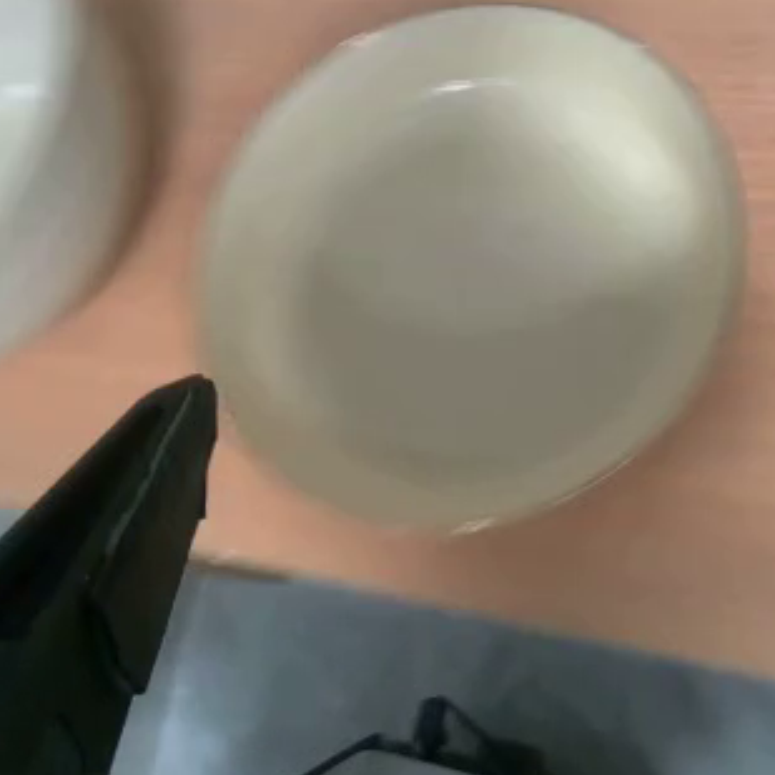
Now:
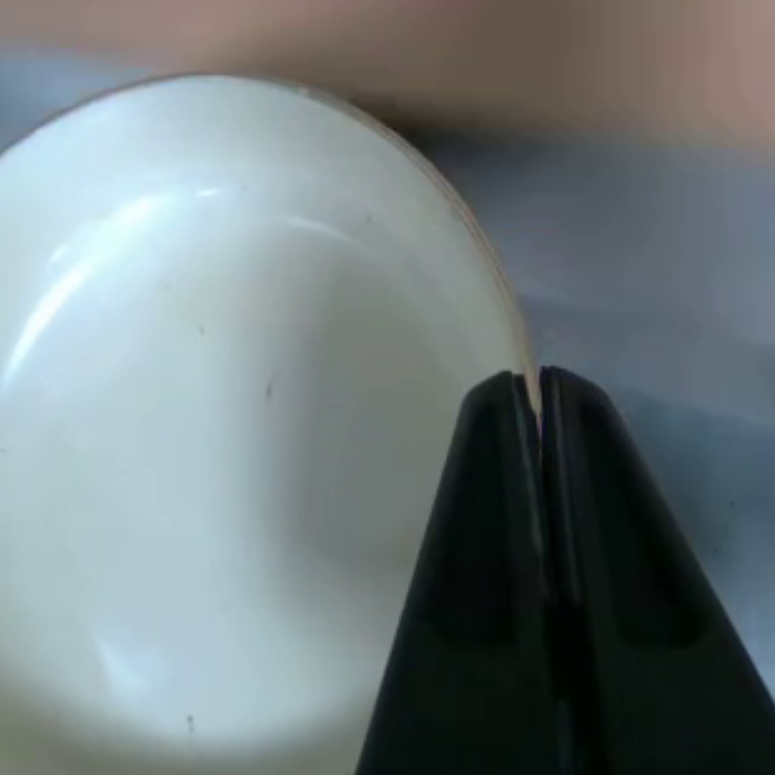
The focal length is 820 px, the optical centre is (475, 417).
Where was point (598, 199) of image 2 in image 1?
hidden
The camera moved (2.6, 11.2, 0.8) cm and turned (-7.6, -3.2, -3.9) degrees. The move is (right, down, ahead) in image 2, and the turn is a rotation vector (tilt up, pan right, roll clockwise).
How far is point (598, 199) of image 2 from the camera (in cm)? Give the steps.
Same point in image 1: hidden, so can't triangulate
Depth ≈ 55.1 cm
